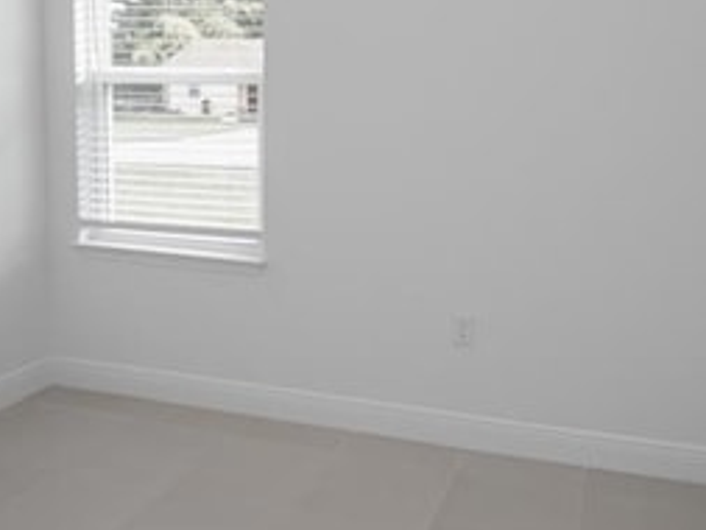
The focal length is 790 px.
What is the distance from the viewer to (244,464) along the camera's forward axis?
3.09 meters

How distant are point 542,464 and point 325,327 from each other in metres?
0.99

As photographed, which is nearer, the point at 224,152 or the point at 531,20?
the point at 531,20

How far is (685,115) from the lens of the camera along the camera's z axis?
270 cm

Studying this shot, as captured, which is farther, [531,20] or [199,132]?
[199,132]

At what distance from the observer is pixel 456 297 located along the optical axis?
311cm

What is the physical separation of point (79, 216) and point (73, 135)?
14.7 inches

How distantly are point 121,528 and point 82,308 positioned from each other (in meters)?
1.34

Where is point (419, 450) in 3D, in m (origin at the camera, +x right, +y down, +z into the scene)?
(0.26, 0.71, 3.20)

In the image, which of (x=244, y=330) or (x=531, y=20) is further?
(x=244, y=330)

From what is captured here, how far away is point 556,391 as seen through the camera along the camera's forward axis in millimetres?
3051

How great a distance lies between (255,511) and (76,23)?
2219mm

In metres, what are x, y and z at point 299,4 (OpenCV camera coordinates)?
(-0.21, -1.05, 3.05)

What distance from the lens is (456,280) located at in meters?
3.09

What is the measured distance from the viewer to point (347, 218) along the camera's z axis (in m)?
3.19

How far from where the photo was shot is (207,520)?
2719mm

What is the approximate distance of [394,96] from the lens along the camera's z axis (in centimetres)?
301

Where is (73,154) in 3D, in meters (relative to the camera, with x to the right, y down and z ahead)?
(-1.28, -0.52, 3.58)

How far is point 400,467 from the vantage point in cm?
306

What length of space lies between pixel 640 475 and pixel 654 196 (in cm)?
102

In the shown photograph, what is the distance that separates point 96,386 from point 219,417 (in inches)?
26.5
